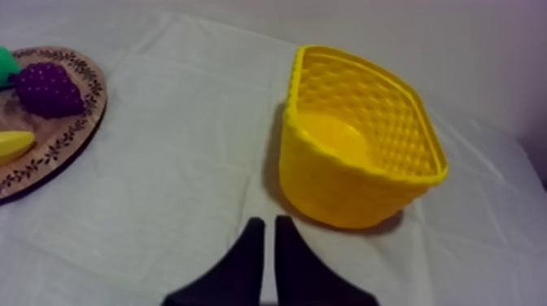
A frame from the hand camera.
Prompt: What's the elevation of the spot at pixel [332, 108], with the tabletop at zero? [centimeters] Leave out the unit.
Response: 2.0

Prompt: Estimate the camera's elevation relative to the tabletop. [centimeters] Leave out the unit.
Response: 26.5

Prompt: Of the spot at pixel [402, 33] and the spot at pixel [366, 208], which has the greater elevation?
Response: spot at pixel [402, 33]

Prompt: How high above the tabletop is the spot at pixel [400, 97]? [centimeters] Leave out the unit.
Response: 8.4

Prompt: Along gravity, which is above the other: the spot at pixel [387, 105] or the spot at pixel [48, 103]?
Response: spot at pixel [387, 105]

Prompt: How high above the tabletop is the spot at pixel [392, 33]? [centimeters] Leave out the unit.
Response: 9.6

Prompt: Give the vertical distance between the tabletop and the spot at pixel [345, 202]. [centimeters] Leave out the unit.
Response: 5.4

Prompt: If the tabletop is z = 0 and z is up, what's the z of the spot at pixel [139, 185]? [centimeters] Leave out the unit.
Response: 0.0

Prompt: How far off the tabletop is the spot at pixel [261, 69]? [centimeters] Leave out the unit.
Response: 0.0

